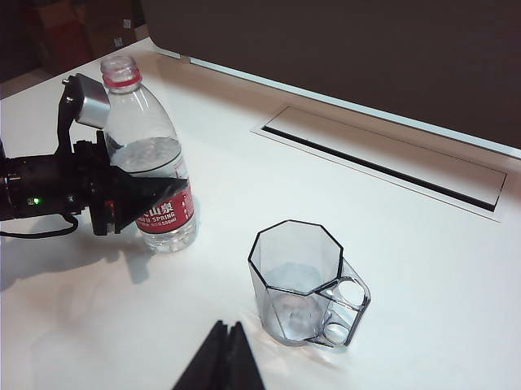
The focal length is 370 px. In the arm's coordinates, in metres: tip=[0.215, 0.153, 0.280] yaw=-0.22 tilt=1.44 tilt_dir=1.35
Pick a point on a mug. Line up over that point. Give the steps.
Mug: at (313, 300)
Spot straight below the gripper: below the picture
Error right in the picture ≈ 0.046 m
Error up in the picture ≈ 0.125 m
Picture right, in the arm's axes = (cos(yaw), sin(yaw)) = (cos(-0.22), sin(-0.22)) = (0.976, -0.218)
Picture up, in the arm's axes = (-sin(yaw), cos(yaw)) = (0.218, 0.976)
Move = error right * picture right + error up * picture up = 0.046 * (0.976, -0.218) + 0.125 * (0.218, 0.976) = (0.072, 0.112) m
New position = tip + move = (0.215, 0.153) + (0.072, 0.112) = (0.287, 0.265) m
Distance to move = sqrt(0.072^2 + 0.112^2) = 0.133 m
Lined up before the move (within 0.02 m)? 0.133 >= 0.02, so no
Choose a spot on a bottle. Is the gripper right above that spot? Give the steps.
Bottle: at (143, 146)
Spot straight below the gripper: below the picture
Error right in the picture ≈ -0.113 m
Error up in the picture ≈ 0.254 m
Picture right, in the arm's axes = (cos(yaw), sin(yaw)) = (cos(-0.22), sin(-0.22)) = (0.976, -0.218)
Picture up, in the arm's axes = (-sin(yaw), cos(yaw)) = (0.218, 0.976)
Move = error right * picture right + error up * picture up = -0.113 * (0.976, -0.218) + 0.254 * (0.218, 0.976) = (-0.055, 0.273) m
New position = tip + move = (0.215, 0.153) + (-0.055, 0.273) = (0.160, 0.426) m
Distance to move = sqrt((-0.055)^2 + 0.273^2) = 0.278 m
Lined up (within 0.02 m)? 0.278 >= 0.02, so no
